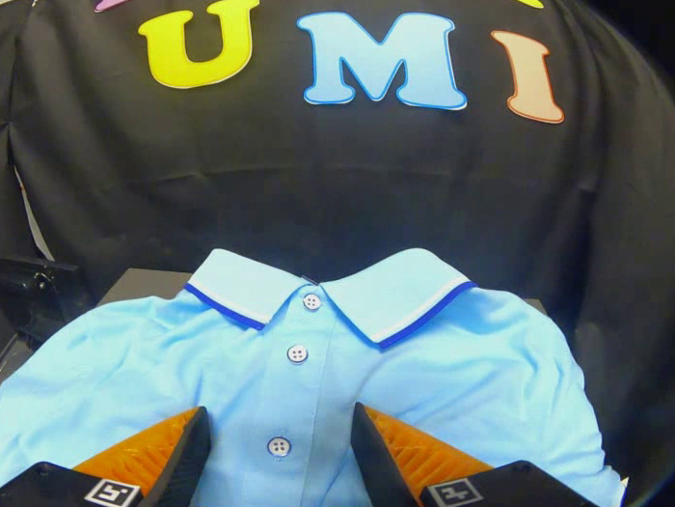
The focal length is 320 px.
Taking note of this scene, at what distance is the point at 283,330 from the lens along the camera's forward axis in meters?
0.171

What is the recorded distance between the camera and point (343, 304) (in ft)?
0.596

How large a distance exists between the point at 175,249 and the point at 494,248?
0.897m

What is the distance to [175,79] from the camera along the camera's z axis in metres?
0.608

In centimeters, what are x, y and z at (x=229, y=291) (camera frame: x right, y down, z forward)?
(-7.2, 2.8, 20.3)

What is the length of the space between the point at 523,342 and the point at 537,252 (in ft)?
2.454

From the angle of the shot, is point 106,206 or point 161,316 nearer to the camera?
point 161,316

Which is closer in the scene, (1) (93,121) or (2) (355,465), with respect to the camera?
(2) (355,465)

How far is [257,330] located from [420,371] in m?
0.097

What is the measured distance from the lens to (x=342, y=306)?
18.0cm

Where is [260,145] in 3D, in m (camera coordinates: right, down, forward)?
(-0.174, -0.306, 0.712)

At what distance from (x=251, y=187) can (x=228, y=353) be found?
2.198 feet

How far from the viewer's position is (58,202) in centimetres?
66.0

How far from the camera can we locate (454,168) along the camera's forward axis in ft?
2.296

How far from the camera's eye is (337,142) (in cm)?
70.1

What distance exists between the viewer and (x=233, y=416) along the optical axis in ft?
0.422

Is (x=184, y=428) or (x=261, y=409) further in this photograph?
(x=261, y=409)
